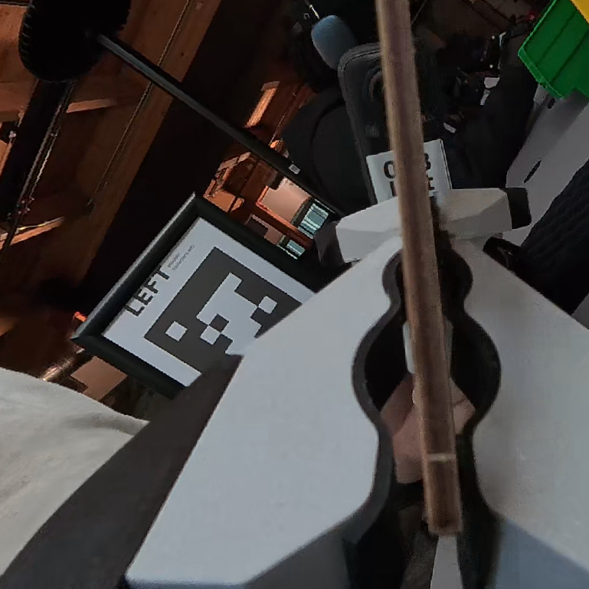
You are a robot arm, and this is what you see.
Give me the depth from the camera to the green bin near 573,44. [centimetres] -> about 63.5 cm
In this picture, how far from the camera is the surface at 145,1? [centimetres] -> about 508.8 cm
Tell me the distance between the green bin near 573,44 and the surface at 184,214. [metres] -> about 0.538 m
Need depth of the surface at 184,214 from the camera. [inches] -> about 34.7 in
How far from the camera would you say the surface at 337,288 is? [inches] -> about 4.4 in
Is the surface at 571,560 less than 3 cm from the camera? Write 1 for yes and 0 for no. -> 0
